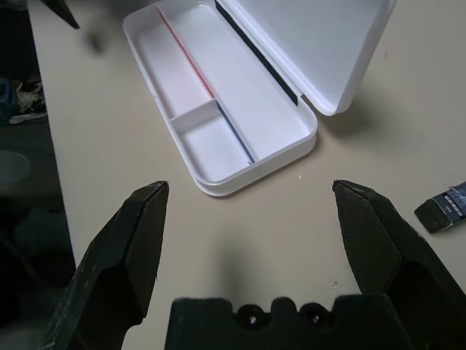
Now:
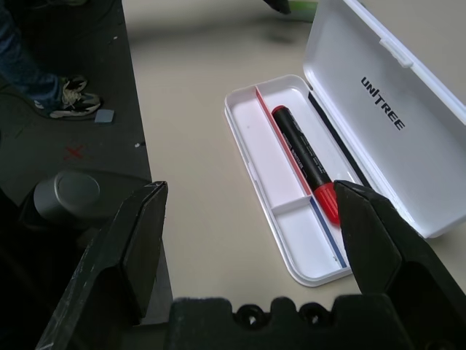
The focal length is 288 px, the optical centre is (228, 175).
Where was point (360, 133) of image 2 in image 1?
[264, 24]
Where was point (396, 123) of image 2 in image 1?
out of view
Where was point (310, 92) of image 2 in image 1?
[216, 0]
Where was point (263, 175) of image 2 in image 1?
[168, 92]
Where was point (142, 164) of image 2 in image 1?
hidden
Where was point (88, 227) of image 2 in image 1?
[29, 208]
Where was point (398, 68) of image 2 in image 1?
out of view
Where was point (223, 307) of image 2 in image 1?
on the gripper
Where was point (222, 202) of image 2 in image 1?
[124, 128]
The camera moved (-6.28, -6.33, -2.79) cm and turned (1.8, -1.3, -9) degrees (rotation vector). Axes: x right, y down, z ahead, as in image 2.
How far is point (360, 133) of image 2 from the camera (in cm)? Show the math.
Match in image 1: (264, 24)
Lens distortion: small
Corrected for the turn = (264, 24) rotated by (-1.8, 1.3, 9) degrees = (292, 43)
Shift in y = 43 - 133 = -90 px
Pixels from centre = 43 - 175 = -132 px
Depth = (focal length * move down - pixels from centre * move ahead) / shift = (288 * (-6.33) - (-132) * (-2.79)) / (-90) = (-1823.04 - 368.28) / (-90) = -2191.32 / (-90) = 24.3 cm
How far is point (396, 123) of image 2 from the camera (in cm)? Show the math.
Match in image 1: out of view, so can't triangulate
Depth by eye: about 19.9 cm
